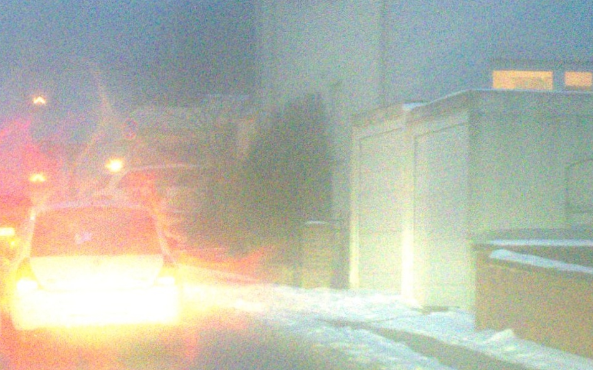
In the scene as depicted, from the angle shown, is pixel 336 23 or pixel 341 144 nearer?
pixel 341 144

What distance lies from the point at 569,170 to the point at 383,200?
5.24m

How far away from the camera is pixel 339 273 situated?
28.6m

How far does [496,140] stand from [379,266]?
221 inches

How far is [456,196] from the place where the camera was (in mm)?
24866

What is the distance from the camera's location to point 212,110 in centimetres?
4873

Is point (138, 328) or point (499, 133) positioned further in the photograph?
point (499, 133)

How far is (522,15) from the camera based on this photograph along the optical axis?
3179cm

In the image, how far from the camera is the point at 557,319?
1790 centimetres

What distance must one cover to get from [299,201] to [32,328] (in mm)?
13183

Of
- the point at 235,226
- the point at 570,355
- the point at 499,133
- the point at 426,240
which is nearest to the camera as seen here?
the point at 570,355

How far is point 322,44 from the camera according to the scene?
127ft

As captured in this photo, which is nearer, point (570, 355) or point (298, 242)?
point (570, 355)

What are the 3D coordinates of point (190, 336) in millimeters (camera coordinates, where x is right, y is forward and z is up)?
(-938, 18801, -1328)

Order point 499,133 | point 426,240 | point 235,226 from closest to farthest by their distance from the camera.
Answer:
point 499,133
point 426,240
point 235,226

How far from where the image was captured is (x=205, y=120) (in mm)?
48758

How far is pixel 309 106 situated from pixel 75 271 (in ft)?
68.8

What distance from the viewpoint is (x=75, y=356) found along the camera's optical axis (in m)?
18.7

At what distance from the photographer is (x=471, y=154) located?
945 inches

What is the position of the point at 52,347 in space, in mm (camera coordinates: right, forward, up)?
(-2141, 18726, -1420)

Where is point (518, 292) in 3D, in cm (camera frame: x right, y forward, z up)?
(204, 1960, -99)

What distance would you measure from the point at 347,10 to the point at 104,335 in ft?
60.2

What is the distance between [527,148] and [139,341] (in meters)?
6.27
